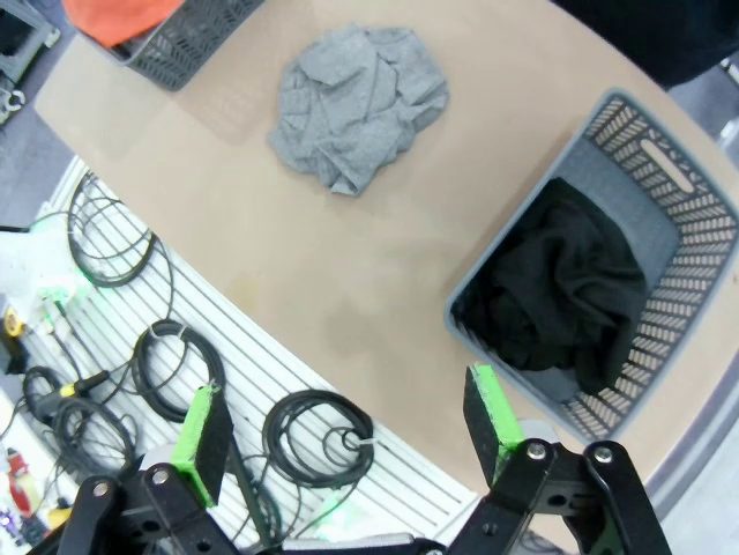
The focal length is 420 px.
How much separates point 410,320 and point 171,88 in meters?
0.454

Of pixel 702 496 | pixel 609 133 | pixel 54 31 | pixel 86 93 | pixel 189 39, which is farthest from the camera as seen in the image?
pixel 54 31

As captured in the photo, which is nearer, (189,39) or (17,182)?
(189,39)

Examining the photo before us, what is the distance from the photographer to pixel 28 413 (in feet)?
2.302

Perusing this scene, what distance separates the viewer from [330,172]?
470mm

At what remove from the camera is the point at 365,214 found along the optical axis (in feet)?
1.604

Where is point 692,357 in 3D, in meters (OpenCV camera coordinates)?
(0.436, 0.093, 0.443)

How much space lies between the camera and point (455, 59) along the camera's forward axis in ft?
1.546

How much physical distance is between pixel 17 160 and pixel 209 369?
1.915 m

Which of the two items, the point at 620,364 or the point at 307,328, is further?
the point at 307,328

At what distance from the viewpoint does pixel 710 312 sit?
43.8 cm

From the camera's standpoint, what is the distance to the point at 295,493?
655 millimetres

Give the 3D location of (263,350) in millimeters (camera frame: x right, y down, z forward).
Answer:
(-170, 101, 661)

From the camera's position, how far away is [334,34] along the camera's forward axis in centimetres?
45.2

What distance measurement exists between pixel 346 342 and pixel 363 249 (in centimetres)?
11.2

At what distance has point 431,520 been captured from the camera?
2.078ft

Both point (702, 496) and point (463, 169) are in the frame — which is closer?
point (463, 169)

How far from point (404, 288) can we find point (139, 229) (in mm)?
515

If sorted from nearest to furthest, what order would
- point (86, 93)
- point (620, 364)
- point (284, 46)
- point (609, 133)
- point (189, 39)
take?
point (620, 364)
point (609, 133)
point (189, 39)
point (284, 46)
point (86, 93)

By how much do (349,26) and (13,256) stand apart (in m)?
0.668

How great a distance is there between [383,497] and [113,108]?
30.06 inches

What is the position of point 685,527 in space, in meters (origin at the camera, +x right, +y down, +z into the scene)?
(1.184, 0.895, 1.055)

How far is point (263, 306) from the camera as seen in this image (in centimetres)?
50.6
